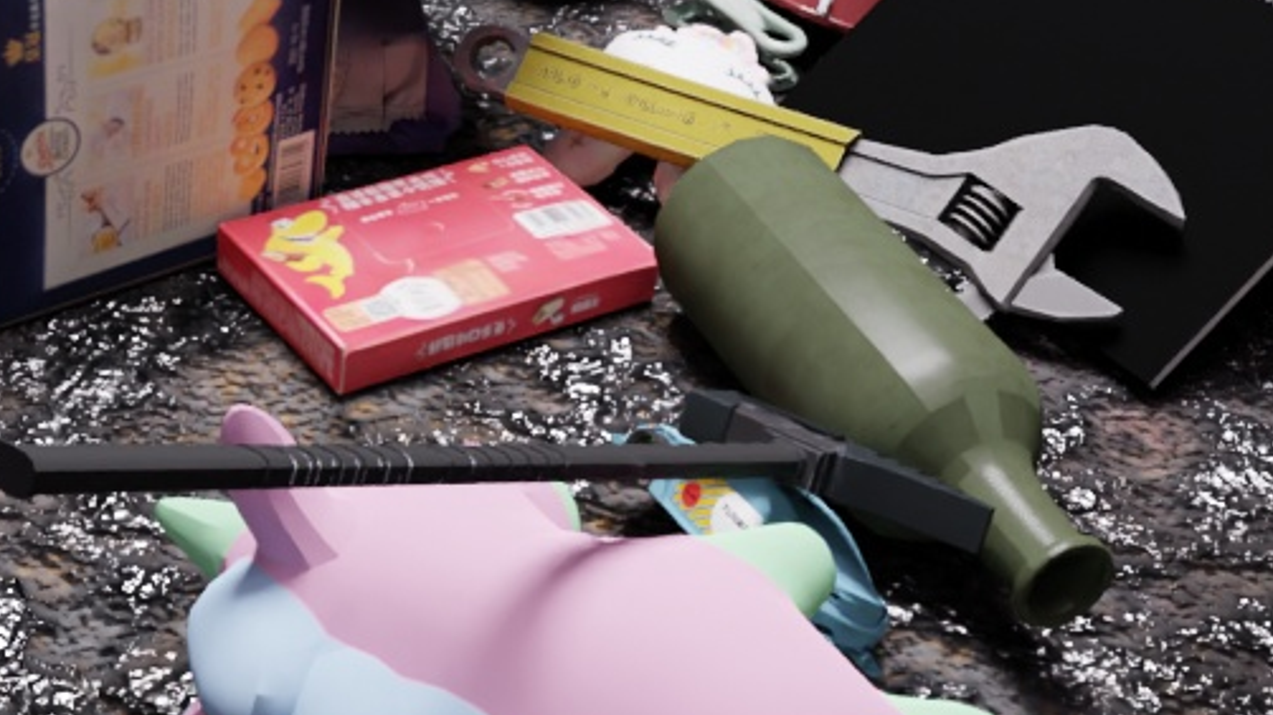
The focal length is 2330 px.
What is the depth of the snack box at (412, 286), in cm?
82.3
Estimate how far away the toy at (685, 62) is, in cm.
91.8
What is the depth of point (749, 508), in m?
0.674
